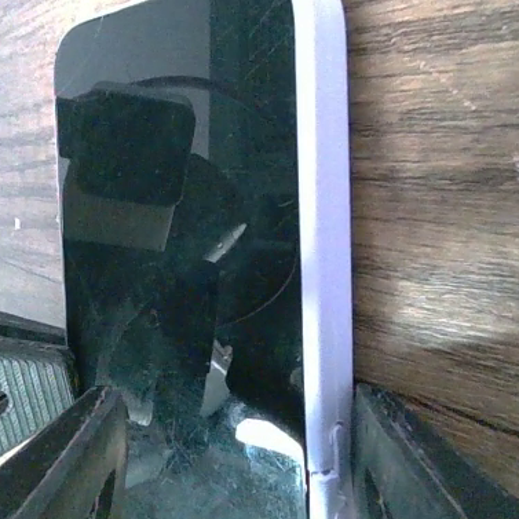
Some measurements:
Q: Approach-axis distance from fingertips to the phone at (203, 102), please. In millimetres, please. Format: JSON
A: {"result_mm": 26}
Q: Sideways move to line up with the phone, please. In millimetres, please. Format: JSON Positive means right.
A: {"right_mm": -7}
